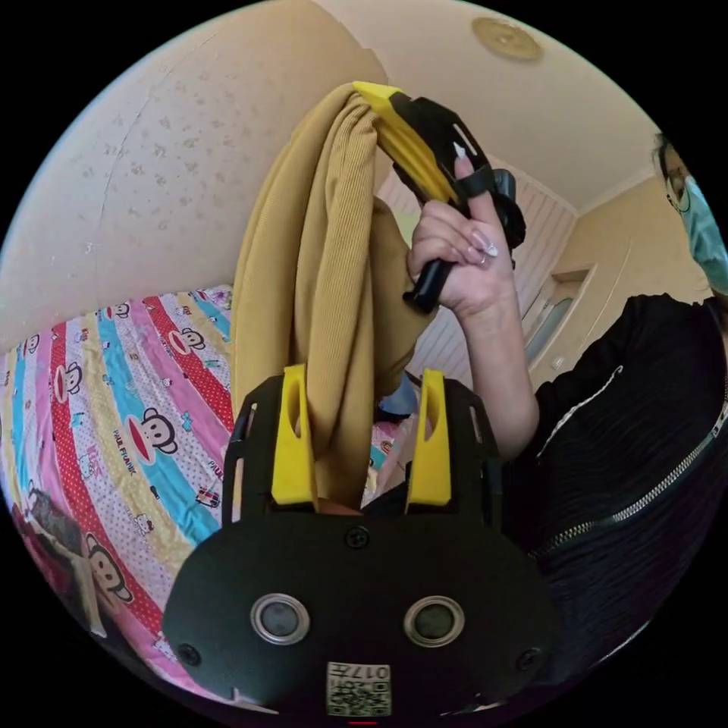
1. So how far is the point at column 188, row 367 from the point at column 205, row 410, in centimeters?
19.9
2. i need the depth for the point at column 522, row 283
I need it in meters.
1.566
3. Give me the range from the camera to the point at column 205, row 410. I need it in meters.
0.508
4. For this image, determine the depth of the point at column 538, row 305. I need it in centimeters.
155.2
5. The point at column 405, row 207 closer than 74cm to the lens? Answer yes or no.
No
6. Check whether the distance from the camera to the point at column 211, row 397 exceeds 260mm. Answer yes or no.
Yes
